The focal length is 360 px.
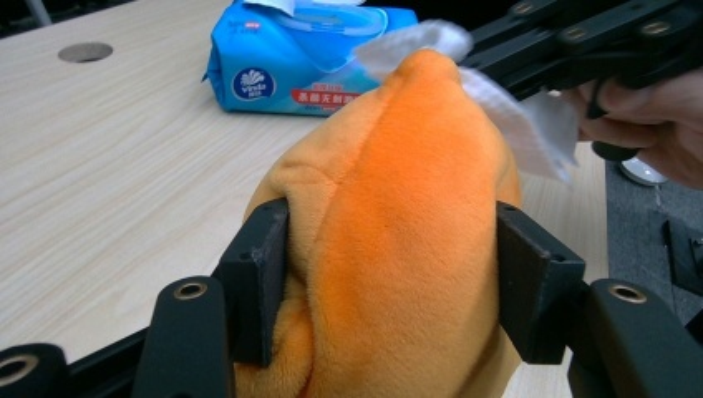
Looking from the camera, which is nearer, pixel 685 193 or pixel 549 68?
pixel 549 68

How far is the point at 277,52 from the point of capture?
0.29m

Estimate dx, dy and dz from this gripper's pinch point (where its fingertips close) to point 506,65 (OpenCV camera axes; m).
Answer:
(0.045, -0.055, 0.013)

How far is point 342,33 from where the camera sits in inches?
11.88

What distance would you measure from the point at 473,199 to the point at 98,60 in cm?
43.1

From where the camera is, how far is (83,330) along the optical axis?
182 mm

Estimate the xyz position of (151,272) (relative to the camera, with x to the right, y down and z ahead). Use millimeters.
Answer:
(-116, 43, 208)

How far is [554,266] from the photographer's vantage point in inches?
2.61

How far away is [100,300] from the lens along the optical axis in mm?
194

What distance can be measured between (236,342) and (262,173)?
21.5cm

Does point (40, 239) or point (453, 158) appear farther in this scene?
point (40, 239)

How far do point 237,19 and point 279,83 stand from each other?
62 mm

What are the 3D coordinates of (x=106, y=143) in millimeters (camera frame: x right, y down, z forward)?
(-192, -44, 281)

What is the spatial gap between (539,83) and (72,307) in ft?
0.81

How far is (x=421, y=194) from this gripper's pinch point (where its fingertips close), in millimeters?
35

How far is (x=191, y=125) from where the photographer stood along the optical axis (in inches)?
12.13

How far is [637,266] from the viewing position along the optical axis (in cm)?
106.5

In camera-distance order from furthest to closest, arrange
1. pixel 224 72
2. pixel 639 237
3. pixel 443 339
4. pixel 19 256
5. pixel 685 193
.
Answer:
1. pixel 685 193
2. pixel 639 237
3. pixel 224 72
4. pixel 19 256
5. pixel 443 339

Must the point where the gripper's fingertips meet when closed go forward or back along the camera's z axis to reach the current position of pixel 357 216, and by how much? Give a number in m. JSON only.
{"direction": "back", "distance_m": 0.033}

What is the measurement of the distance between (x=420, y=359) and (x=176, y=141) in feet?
0.92

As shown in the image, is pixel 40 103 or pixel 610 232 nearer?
pixel 40 103

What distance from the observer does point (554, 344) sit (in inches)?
2.81

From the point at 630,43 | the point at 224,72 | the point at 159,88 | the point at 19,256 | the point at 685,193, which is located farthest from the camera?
the point at 685,193

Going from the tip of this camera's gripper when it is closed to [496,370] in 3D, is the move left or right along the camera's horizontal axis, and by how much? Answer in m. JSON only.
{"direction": "right", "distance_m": 0.025}

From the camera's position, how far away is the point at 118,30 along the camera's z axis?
420 mm

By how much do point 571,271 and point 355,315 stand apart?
0.04 metres

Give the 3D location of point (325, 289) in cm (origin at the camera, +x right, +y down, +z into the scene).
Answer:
(-0.5, 1.9, 7.7)
